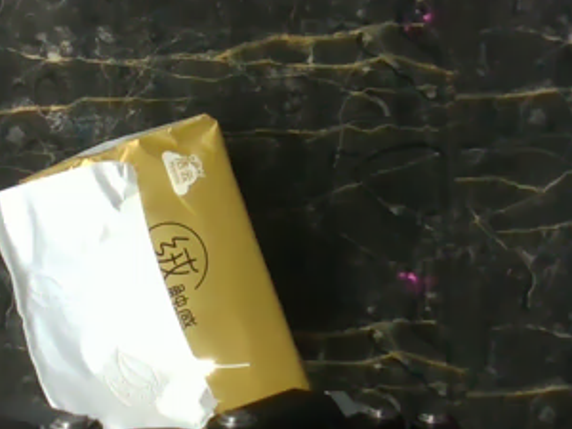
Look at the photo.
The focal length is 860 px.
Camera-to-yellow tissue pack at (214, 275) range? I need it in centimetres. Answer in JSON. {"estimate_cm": 36.2}
